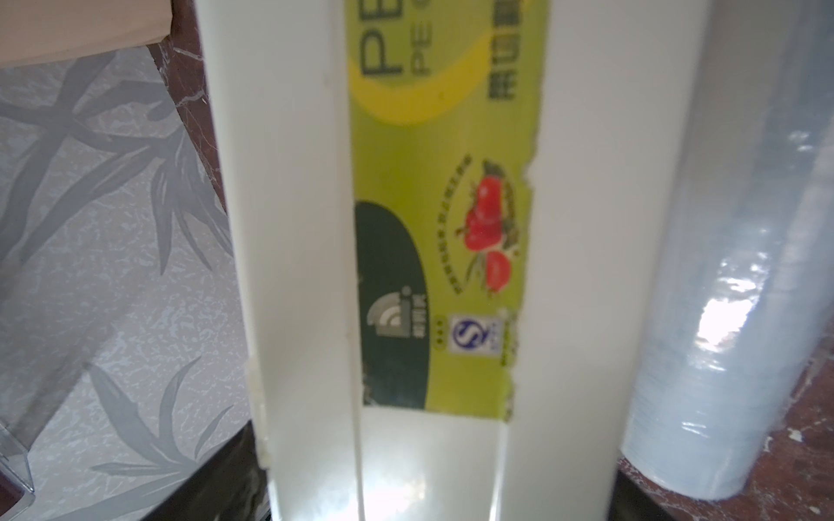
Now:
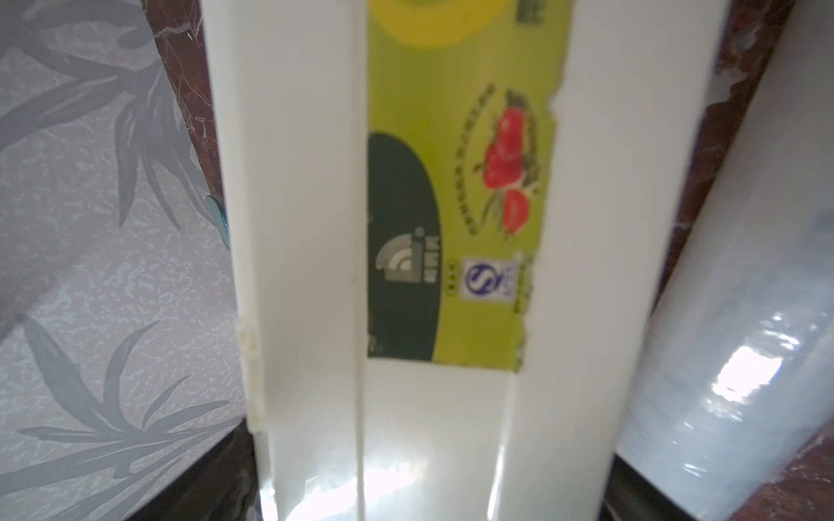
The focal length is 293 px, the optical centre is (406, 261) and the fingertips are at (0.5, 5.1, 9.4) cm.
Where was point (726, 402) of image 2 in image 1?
[701, 353]
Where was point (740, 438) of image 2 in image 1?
[726, 388]
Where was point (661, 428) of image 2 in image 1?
[654, 390]
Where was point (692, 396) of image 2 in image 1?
[672, 352]
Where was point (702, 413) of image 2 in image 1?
[685, 367]
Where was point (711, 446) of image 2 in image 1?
[701, 400]
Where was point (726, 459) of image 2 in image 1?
[719, 411]
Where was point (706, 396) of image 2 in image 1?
[684, 350]
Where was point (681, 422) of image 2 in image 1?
[669, 380]
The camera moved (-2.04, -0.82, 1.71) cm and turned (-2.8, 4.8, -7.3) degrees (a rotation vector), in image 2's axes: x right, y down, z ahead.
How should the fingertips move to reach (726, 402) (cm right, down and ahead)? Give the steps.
Match in image 1: (701, 353)
Lens distortion: small
Corrected for the turn = (701, 353) rotated by (2.8, -4.8, 7.3) degrees = (640, 363)
Parallax in x = 640 − 726 = -86 px
Pixels from centre = 640 − 406 = 234 px
Depth = (focal length × move right − pixels from centre × move ahead) / parallax = (293 × (-2.04) − 234 × 1.71) / (-86) = (-597.72 − 400.14) / (-86) = -997.86 / (-86) = 11.6 cm
Right of the camera ≈ 12.7 cm
Down from the camera ≈ 5.2 cm
Offset = (right, down, depth) − fingertips = (12.7, 5.2, 11.6) − (0.5, 5.1, 9.4) = (12.2, 0.1, 2.2) cm
Between the fingers? no
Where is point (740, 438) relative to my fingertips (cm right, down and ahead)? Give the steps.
Match in image 1: (726, 388)
Lens distortion: small
Corrected for the turn = (726, 388) rotated by (2.8, -4.8, 7.3) degrees = (655, 396)
Parallax in x = 655 − 740 = -85 px
Pixels from centre = 655 − 406 = 249 px
Depth = (focal length × move right − pixels from centre × move ahead) / parallax = (293 × (-2.04) − 249 × 1.71) / (-85) = (-597.72 − 425.79) / (-85) = -1023.51 / (-85) = 12.0 cm
Right of the camera ≈ 13.7 cm
Down from the camera ≈ 6.8 cm
Offset = (right, down, depth) − fingertips = (13.7, 6.8, 12.0) − (0.5, 5.1, 9.4) = (13.2, 1.7, 2.6) cm
Between the fingers? no
